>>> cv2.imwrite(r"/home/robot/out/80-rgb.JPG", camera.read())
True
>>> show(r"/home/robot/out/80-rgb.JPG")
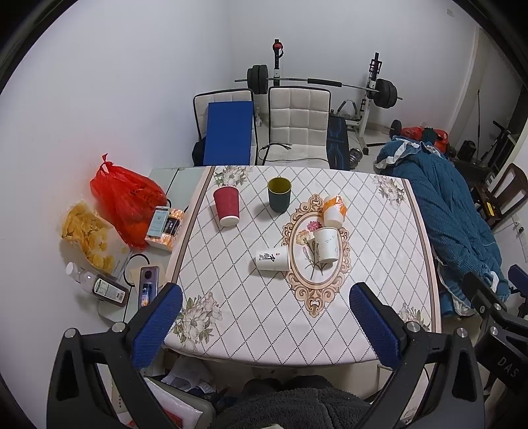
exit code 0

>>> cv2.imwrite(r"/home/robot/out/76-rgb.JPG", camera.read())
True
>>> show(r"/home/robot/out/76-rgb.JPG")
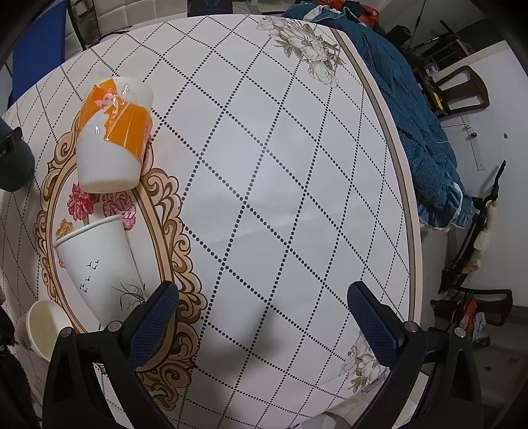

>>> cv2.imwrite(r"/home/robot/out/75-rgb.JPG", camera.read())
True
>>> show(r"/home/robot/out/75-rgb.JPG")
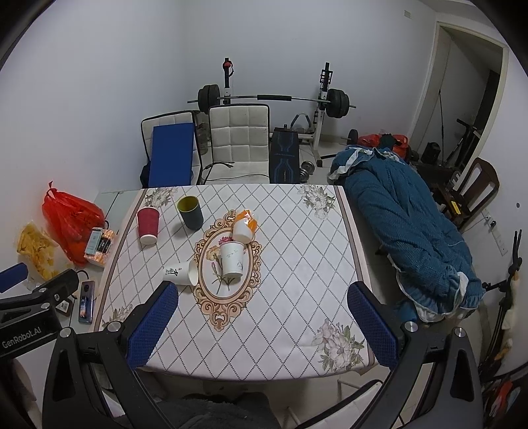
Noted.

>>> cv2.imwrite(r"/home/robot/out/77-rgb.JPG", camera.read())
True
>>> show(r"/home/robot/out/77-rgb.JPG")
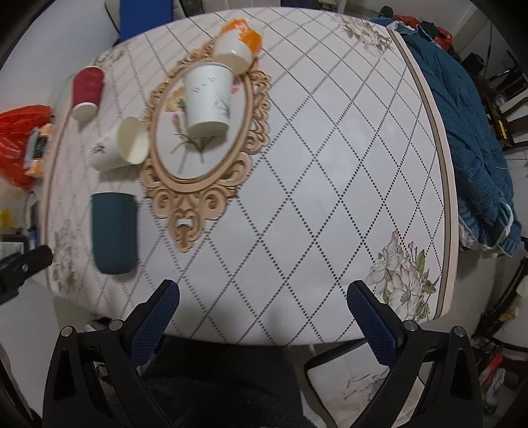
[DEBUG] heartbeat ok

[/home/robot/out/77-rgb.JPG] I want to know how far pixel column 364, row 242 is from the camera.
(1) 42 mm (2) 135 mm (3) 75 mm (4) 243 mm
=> (4)
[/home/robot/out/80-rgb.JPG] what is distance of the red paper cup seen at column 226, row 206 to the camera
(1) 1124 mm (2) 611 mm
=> (2)
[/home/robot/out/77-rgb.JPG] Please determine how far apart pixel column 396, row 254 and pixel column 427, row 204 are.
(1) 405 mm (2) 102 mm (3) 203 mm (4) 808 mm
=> (2)
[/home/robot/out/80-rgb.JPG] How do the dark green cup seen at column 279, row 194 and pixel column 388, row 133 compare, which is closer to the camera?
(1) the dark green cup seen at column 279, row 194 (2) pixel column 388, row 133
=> (1)
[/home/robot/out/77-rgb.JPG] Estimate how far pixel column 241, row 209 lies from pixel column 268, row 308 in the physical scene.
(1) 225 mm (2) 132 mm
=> (2)
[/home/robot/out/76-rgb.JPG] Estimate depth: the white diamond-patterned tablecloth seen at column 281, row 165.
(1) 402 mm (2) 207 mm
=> (2)
